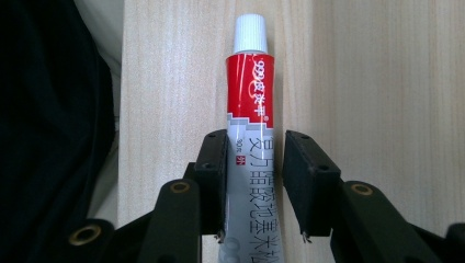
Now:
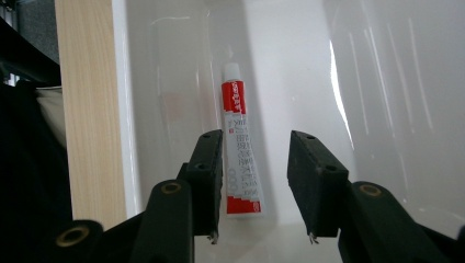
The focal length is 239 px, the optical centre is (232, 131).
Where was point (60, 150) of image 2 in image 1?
[83, 30]
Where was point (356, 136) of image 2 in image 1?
out of view
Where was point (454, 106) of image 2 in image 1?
out of view
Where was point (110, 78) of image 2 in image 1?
out of view
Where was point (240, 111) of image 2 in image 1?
moved
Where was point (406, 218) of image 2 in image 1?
on the gripper
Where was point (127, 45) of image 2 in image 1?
out of view
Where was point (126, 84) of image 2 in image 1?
out of view
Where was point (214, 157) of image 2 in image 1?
on the gripper
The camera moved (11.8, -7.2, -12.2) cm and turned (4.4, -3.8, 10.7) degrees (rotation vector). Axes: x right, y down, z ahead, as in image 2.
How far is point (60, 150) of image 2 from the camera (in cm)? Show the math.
Match in image 1: (83, 30)
Lens distortion: small
Corrected for the turn = (83, 30) rotated by (-4.4, 3.8, -10.7) degrees = (94, 80)
Parallax in y = 80 - 150 = -70 px
Pixels from centre = 80 - 131 = -51 px
Depth = (focal length · move down - pixels from centre · move ahead) / parallax = (239 · (-7.2) - (-51) · (-12.2)) / (-70) = (-1720.8 - 622.2) / (-70) = -2343 / (-70) = 33.5 cm
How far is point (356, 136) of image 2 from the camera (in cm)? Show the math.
Match in image 1: out of view, so can't triangulate
Depth by eye ≈ 20.8 cm
